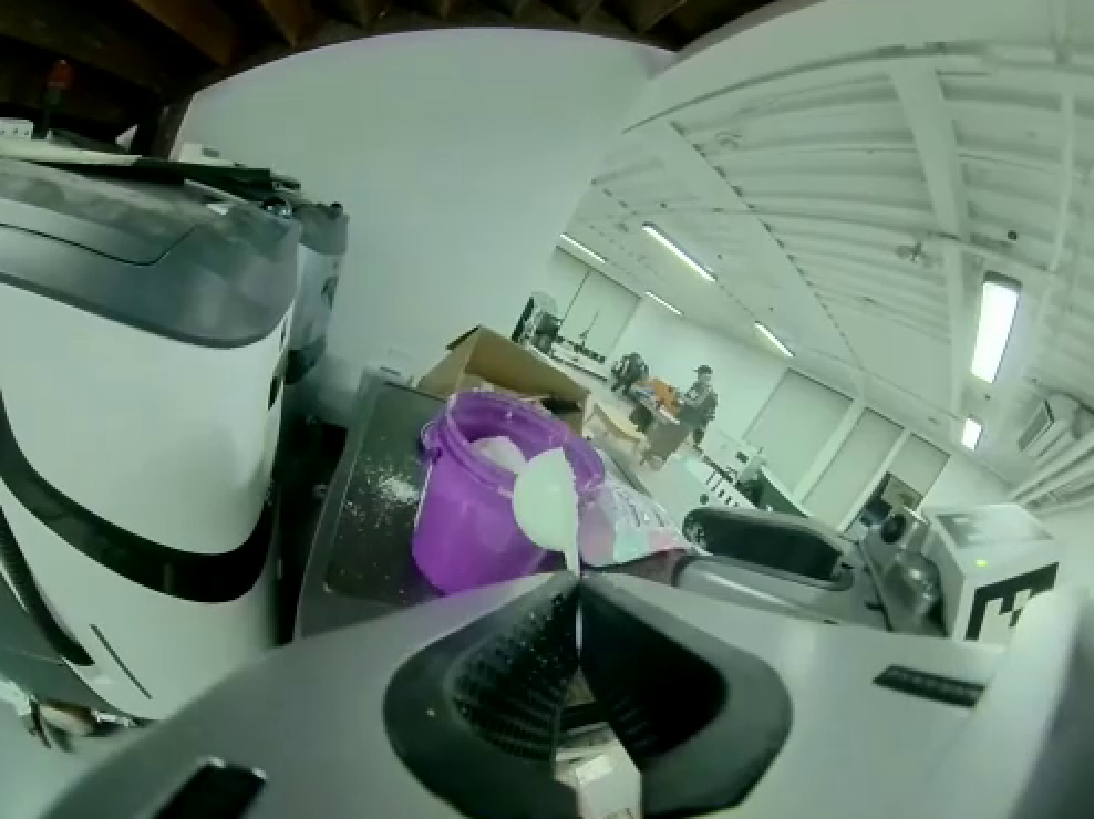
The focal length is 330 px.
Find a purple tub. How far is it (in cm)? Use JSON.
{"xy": [470, 543], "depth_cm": 26.7}
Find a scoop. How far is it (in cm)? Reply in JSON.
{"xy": [545, 492], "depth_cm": 14.3}
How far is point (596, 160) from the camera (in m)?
1.449
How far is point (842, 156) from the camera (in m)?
1.236
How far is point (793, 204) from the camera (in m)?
1.925
